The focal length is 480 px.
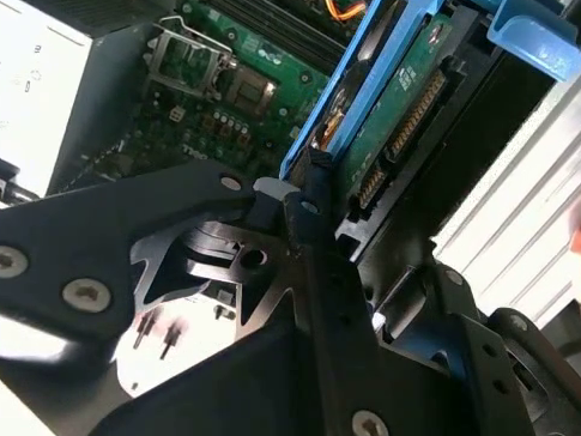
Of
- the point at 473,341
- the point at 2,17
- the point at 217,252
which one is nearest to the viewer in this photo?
the point at 473,341

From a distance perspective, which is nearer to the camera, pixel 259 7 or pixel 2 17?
pixel 2 17

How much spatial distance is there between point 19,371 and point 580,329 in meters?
0.702

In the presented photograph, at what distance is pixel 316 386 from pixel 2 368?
0.042 metres

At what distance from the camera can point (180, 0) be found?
0.425 meters

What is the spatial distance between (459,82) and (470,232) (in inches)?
17.59

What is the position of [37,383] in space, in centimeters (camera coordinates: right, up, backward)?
(-3.4, -2.2, -6.6)

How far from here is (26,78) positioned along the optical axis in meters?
0.322

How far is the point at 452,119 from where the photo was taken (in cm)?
11.3

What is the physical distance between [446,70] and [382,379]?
0.245 feet

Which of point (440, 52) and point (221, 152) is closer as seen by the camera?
point (440, 52)

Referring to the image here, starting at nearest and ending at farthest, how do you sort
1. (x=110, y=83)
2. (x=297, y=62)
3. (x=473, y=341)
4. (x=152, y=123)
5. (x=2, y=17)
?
(x=473, y=341)
(x=2, y=17)
(x=110, y=83)
(x=297, y=62)
(x=152, y=123)

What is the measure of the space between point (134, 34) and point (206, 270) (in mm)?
319

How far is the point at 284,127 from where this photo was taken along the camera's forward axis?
1.530 ft

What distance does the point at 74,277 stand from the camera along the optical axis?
72mm

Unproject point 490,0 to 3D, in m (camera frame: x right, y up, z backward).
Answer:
(0.047, 0.051, -0.109)

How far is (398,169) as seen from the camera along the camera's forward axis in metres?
0.121

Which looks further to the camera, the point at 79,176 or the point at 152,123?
the point at 152,123

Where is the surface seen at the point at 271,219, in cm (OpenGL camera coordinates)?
(-0.5, 0.0, -12.0)

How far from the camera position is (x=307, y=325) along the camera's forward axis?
7.9 cm

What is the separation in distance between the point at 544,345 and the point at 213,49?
0.390 meters

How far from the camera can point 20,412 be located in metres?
0.063

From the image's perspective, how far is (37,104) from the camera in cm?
33.0
